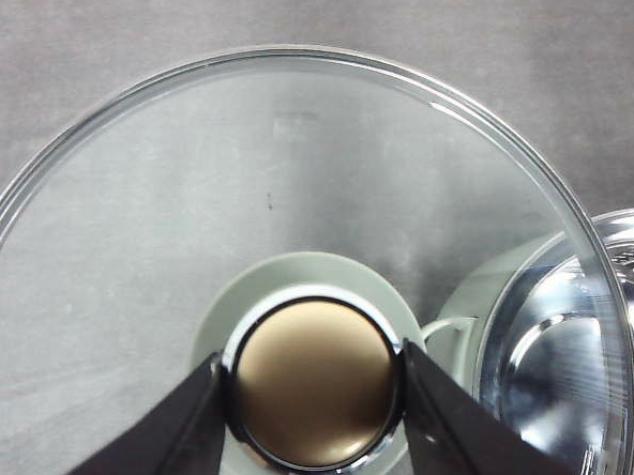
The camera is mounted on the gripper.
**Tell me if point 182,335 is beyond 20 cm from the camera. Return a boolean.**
true

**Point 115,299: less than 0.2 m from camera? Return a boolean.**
false

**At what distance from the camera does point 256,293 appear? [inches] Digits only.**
5.3

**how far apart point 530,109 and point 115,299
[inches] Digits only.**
16.2

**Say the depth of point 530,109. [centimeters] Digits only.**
45.9

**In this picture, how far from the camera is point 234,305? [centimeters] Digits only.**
13.8

